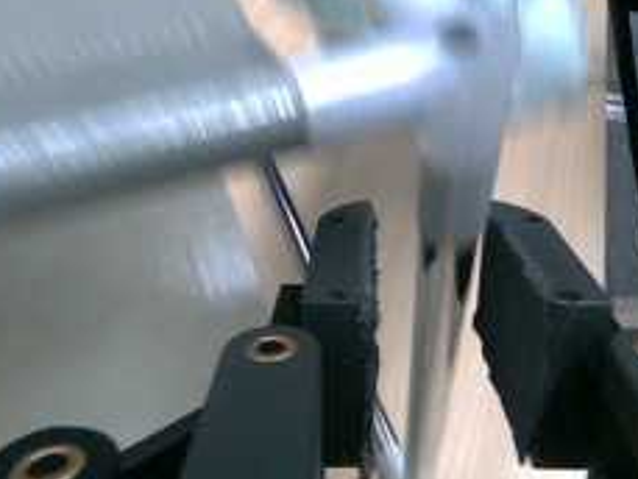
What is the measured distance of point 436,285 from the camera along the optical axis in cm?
9.4

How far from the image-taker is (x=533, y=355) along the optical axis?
0.244 ft

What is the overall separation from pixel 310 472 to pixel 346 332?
0.025 metres

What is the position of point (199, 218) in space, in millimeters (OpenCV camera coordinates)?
(-62, -11, 326)

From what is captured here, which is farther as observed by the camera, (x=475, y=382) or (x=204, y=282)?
(x=204, y=282)

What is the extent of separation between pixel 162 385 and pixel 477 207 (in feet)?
0.704

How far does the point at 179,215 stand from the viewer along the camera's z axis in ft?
1.079

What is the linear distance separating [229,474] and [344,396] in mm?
28

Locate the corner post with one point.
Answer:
[427, 307]

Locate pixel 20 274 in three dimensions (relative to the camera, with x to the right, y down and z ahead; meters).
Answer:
(-0.145, 0.017, 0.311)

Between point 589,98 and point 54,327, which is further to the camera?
point 589,98

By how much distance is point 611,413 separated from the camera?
0.067 m

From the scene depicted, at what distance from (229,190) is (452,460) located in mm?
184

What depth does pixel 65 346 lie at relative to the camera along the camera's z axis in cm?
28.4

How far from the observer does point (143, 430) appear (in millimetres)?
256

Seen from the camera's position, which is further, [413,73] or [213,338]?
[213,338]

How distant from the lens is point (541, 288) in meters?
0.073

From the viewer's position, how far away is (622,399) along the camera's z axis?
0.063m
